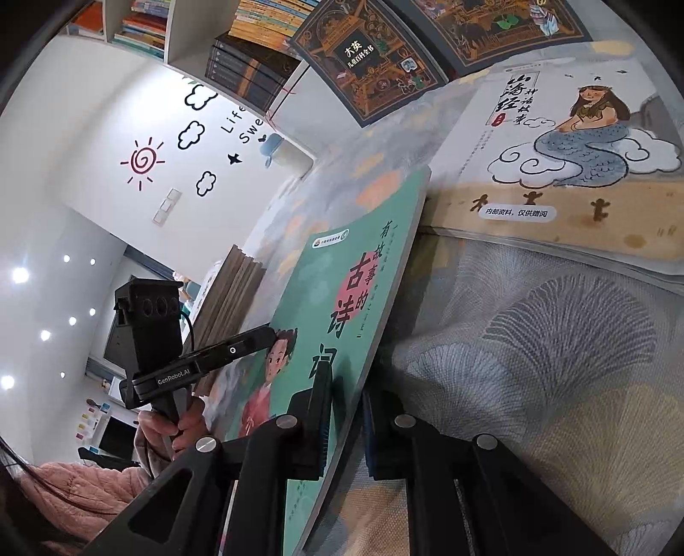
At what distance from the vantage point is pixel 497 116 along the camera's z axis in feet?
0.421

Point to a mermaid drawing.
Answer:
(564, 141)

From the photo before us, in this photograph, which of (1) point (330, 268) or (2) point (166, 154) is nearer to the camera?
(1) point (330, 268)

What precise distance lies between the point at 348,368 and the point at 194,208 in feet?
5.793

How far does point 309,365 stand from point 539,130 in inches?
7.89

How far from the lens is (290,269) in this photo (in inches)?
11.50

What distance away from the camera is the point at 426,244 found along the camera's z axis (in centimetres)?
13.6

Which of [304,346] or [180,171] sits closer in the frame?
[304,346]

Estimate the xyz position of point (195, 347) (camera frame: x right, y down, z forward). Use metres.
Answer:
(-0.217, 0.064, 0.335)

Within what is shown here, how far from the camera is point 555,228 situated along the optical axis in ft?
0.233

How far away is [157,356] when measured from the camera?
206 mm

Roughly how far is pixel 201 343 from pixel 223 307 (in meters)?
0.063

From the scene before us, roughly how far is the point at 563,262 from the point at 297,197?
0.480m

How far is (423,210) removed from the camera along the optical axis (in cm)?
14.6

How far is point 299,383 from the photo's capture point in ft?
0.508

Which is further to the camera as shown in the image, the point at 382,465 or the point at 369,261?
the point at 369,261

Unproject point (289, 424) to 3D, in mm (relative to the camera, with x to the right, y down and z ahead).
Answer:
(-18, 39, 77)

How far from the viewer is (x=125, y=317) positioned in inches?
7.00
